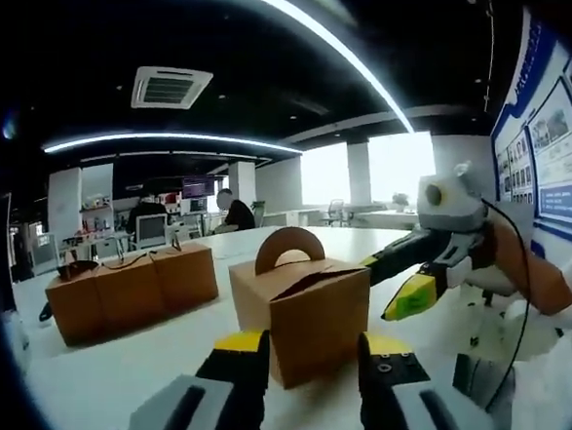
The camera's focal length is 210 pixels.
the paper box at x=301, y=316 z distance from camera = 0.4 feet.
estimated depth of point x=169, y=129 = 11.2 feet.
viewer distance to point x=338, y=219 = 15.6 feet.
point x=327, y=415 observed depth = 0.3 feet.
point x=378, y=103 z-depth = 10.8 feet.
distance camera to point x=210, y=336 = 0.6 feet.
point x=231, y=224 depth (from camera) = 8.6 feet.
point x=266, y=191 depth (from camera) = 20.0 feet.
